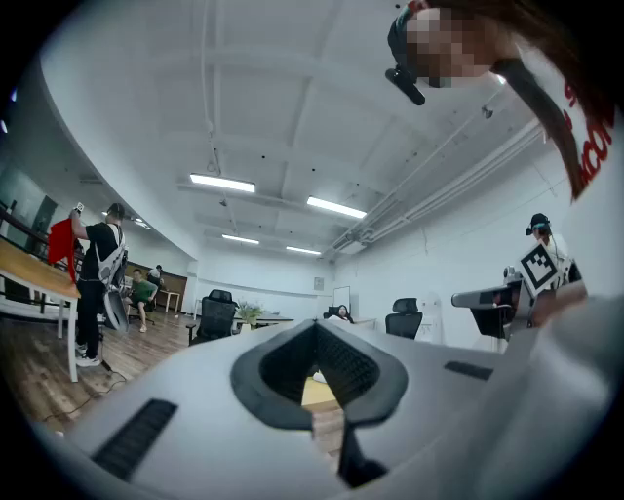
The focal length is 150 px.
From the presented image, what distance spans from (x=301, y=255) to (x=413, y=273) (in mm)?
4421

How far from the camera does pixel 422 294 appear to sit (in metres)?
2.51

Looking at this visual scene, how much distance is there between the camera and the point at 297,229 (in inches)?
195.02

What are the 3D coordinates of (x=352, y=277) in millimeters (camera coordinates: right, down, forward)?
(1415, 1016, 5070)

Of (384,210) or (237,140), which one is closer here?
(237,140)

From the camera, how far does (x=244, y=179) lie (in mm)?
3085

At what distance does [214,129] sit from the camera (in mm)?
1907

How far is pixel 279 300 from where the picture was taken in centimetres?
560.8

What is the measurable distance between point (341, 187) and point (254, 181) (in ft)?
6.71

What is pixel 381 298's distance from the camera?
11.759 feet

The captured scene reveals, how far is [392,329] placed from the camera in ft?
4.85

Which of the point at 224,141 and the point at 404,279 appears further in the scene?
the point at 404,279

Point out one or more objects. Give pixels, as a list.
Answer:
- table (317, 392)

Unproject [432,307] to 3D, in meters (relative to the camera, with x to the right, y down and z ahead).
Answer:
(2.177, 1.053, 2.140)

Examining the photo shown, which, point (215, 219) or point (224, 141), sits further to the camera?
point (215, 219)

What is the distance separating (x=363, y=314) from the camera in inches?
160.85

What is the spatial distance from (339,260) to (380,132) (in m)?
4.86

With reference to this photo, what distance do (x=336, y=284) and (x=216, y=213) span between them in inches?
205.04
